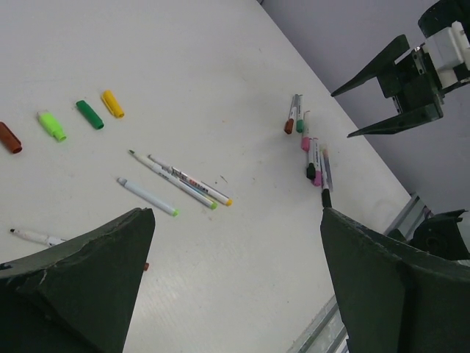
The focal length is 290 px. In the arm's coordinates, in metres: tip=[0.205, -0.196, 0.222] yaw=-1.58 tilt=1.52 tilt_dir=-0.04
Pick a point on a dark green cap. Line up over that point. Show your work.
Dark green cap: pixel (85, 109)
Going straight down, the gripper lands at: (136, 300)
Offset right in the picture ≈ -0.114 m
Offset up in the picture ≈ 0.210 m
Picture right, in the arm's axes = (cos(yaw), sin(yaw)) = (cos(-1.58), sin(-1.58)) = (-0.009, -1.000)
Picture up, in the arm's axes = (-sin(yaw), cos(yaw)) = (1.000, -0.009)
Move = offset right × picture right + offset up × picture up = -0.114 × (-0.009, -1.000) + 0.210 × (1.000, -0.009) = (0.211, 0.112) m
Goal = tip + move = (0.205, -0.196) + (0.211, 0.112) = (0.416, -0.084) m
Distance to move = √(0.211² + 0.112²) = 0.239 m
Already lined up (within 0.02 m)? 0.239 ≥ 0.02, so no
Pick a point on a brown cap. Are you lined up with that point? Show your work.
Brown cap: pixel (9, 139)
Going straight down, the gripper lands at: (136, 300)
Offset right in the picture ≈ -0.166 m
Offset up in the picture ≈ 0.134 m
Picture right, in the arm's axes = (cos(yaw), sin(yaw)) = (cos(-1.58), sin(-1.58)) = (-0.009, -1.000)
Picture up, in the arm's axes = (-sin(yaw), cos(yaw)) = (1.000, -0.009)
Move = offset right × picture right + offset up × picture up = -0.166 × (-0.009, -1.000) + 0.134 × (1.000, -0.009) = (0.135, 0.165) m
Goal = tip + move = (0.205, -0.196) + (0.135, 0.165) = (0.340, -0.031) m
Distance to move = √(0.135² + 0.165²) = 0.213 m
Lined up (within 0.02 m)? 0.213 ≥ 0.02, so no
